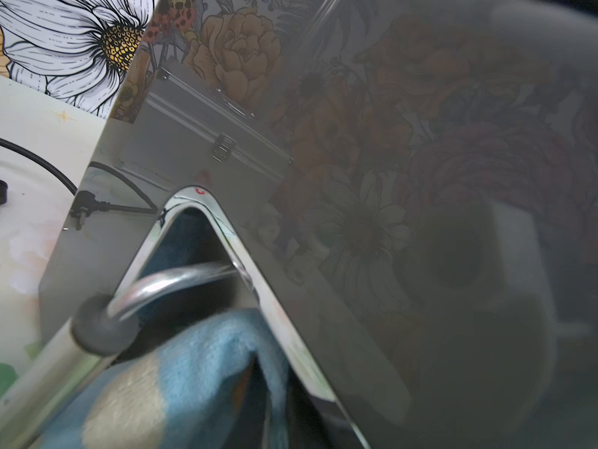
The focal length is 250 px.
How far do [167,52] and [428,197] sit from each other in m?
0.13

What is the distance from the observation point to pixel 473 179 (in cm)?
6.3

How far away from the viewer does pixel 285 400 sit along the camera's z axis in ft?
0.22

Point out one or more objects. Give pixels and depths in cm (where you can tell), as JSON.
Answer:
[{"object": "blue cloth", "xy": [202, 369]}, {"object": "steel steam wand", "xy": [147, 287]}, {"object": "glossy dark side panel", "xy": [396, 232], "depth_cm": 7.0}]

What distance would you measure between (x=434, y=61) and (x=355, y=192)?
38 mm

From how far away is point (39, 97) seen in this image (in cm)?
36.0

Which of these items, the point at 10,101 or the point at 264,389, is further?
the point at 10,101

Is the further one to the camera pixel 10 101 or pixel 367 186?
pixel 10 101

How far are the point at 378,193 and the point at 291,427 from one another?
6.0 centimetres

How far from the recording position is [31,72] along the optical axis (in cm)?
37.9

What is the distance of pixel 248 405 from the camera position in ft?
0.22

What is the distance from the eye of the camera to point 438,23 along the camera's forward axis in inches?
2.71

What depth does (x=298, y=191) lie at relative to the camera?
8.3 centimetres

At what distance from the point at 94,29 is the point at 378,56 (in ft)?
1.80

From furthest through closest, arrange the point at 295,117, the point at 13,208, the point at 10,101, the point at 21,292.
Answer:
the point at 10,101 → the point at 13,208 → the point at 21,292 → the point at 295,117

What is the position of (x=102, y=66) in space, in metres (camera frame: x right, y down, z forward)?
(-0.358, -0.270, 0.425)

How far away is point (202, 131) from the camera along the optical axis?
4.08 inches

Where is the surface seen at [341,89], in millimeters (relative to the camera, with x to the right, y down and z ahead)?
(13, -40, 80)
